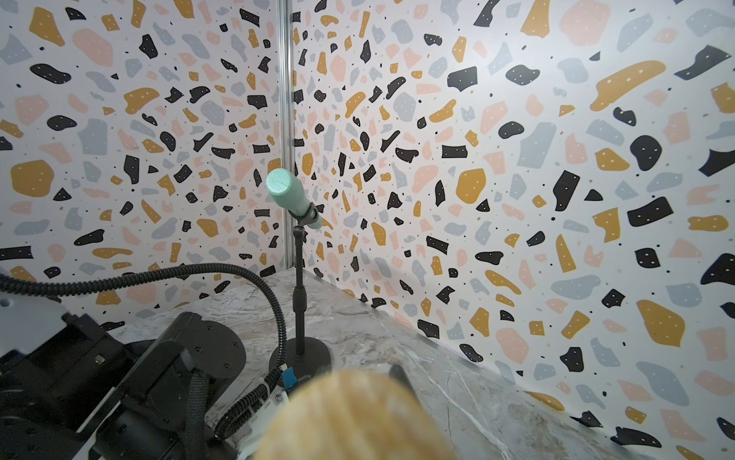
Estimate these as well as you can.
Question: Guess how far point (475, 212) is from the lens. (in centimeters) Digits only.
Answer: 53.4

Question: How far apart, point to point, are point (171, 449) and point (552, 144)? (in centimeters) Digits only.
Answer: 58.9

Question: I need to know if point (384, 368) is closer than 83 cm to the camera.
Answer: Yes

